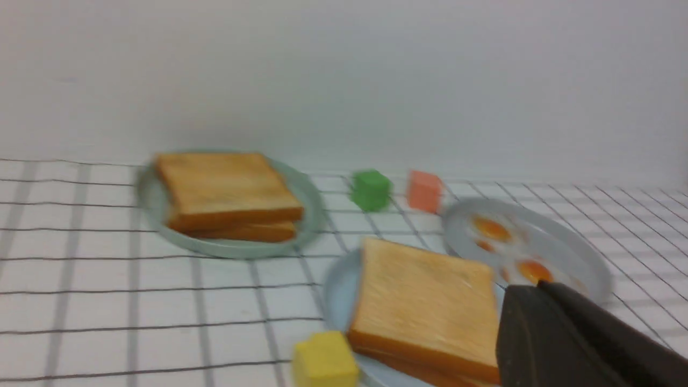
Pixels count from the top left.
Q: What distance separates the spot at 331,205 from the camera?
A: about 0.571 meters
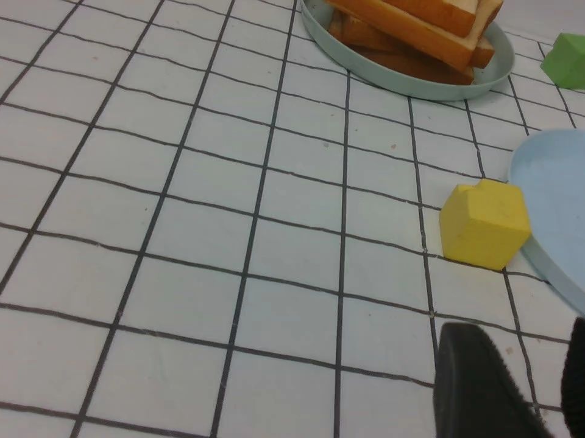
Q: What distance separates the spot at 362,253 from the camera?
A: about 0.288 meters
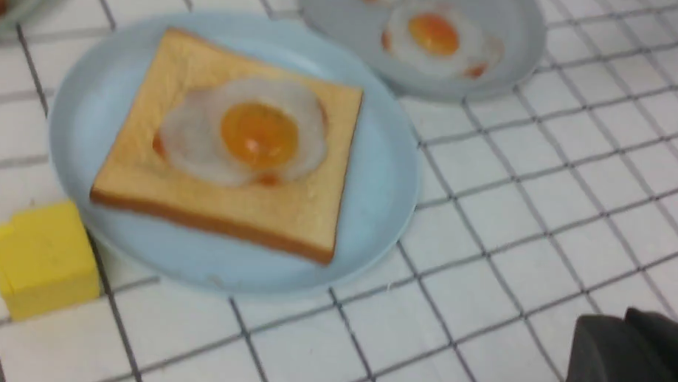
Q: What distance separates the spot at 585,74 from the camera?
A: about 0.515 meters
